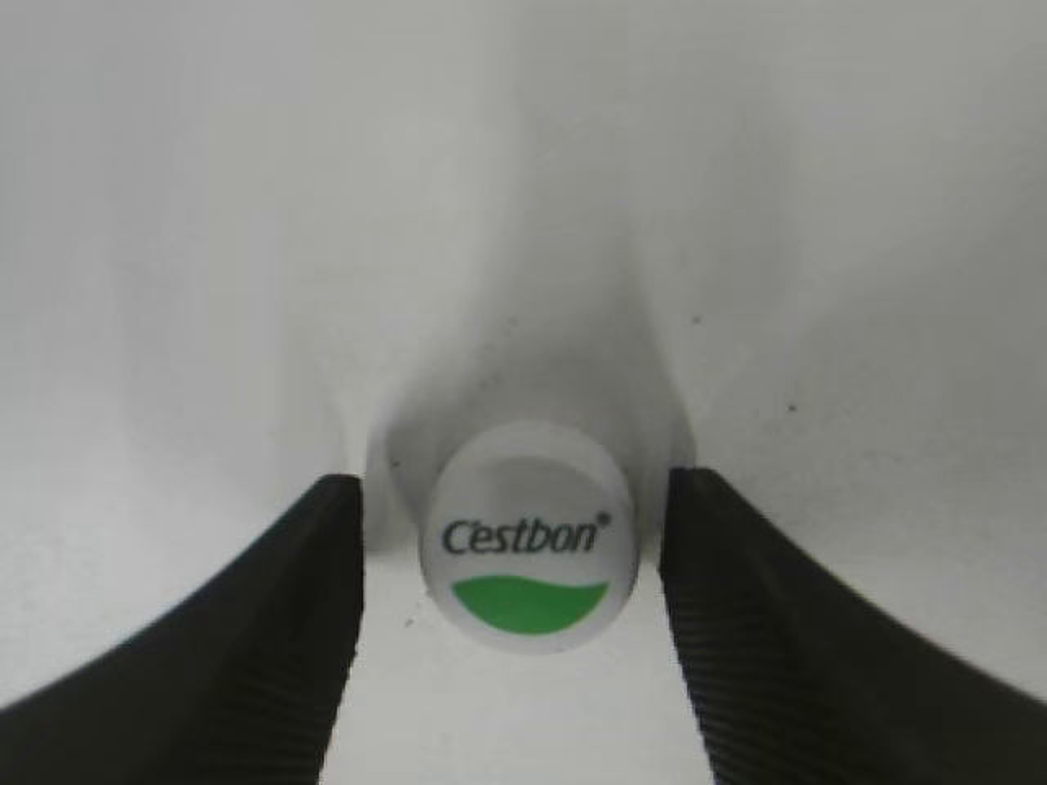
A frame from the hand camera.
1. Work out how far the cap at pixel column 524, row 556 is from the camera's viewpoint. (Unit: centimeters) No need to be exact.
approximately 10 cm
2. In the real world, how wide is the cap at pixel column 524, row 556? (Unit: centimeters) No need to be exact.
approximately 3 cm
